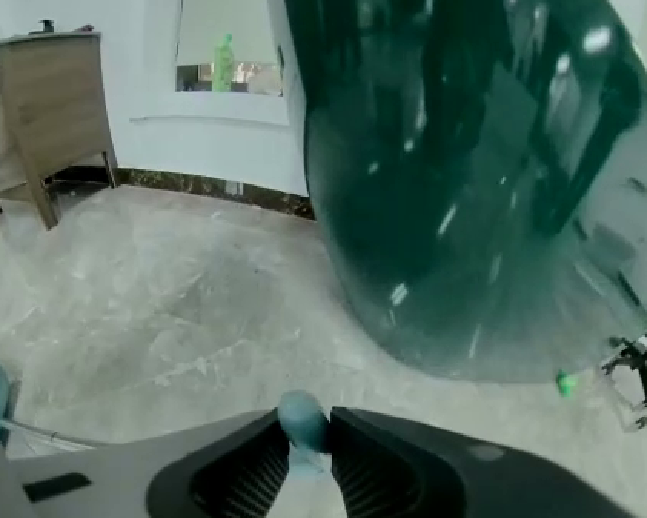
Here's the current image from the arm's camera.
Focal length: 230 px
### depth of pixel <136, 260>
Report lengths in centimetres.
Roughly 60.0 centimetres.

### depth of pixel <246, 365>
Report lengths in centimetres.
Roughly 43.0 centimetres.

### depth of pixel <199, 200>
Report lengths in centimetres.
Roughly 97.1 centimetres.

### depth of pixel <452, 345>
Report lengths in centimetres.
Roughly 42.3 centimetres.

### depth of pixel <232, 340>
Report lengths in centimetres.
Roughly 47.0 centimetres.

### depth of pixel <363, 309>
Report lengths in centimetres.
Roughly 49.7 centimetres.

